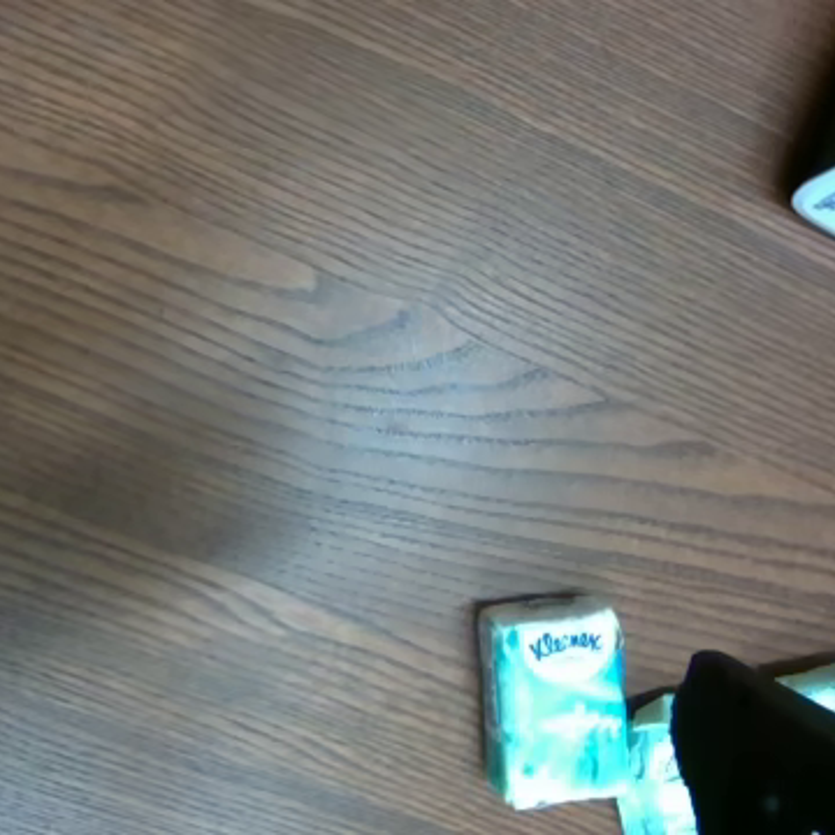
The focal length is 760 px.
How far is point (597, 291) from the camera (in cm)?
31.2
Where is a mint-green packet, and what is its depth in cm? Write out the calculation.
Position in the image: (550, 639)
Endpoints: (485, 707), (622, 698)
Size in the image = sqrt((622 - 485)^2 + (707 - 698)^2) = 137 px
Real size: about 5.2 cm
Distance = focal length * real size / size in the image = 760 * 5.2 / 137 = 28.8 cm
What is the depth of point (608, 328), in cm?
31.4
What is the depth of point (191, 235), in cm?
28.8
